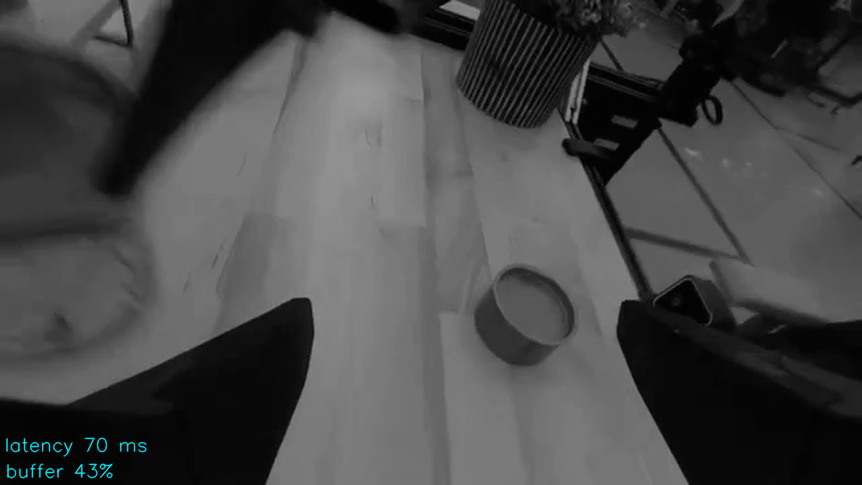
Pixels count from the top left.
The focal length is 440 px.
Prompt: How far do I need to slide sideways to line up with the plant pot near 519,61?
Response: 7.7 centimeters right.

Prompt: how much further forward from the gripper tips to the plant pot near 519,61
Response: Still 39.4 centimeters.

